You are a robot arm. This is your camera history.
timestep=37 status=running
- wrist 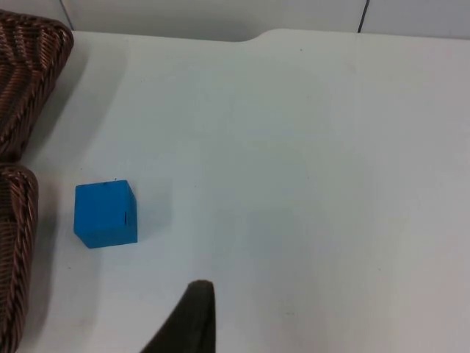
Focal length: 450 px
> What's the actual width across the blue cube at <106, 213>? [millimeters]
67 mm
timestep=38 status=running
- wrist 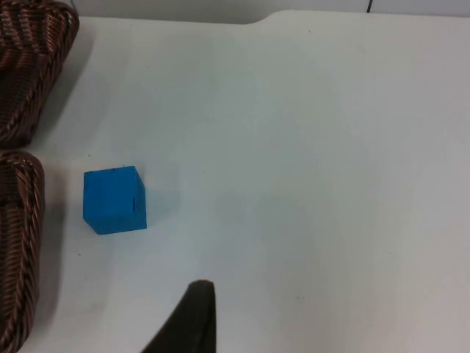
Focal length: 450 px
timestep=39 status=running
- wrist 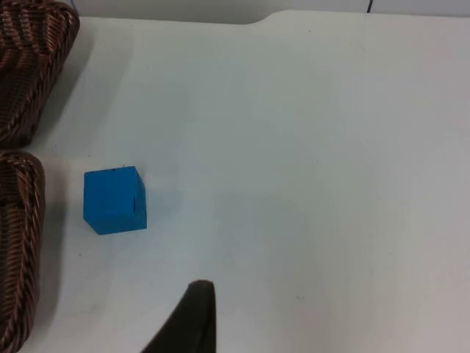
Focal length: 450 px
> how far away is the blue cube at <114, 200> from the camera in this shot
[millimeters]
423 mm
